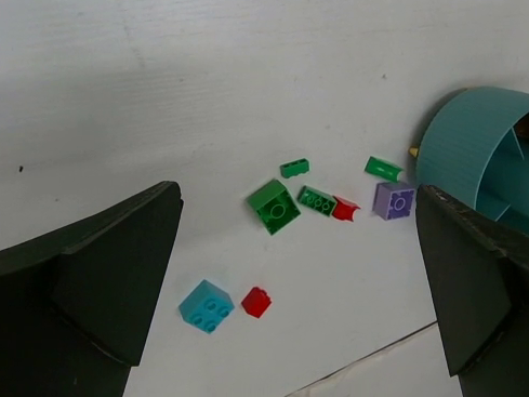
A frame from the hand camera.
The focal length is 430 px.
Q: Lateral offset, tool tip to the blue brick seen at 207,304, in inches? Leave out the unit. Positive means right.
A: -3.2
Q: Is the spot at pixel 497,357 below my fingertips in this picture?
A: yes
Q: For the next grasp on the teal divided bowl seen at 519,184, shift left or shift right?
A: right
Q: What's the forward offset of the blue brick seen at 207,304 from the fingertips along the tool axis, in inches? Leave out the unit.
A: 1.5
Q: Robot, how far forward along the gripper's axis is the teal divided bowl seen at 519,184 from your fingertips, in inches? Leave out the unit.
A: 5.0
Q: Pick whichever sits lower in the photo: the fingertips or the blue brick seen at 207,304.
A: the blue brick seen at 207,304
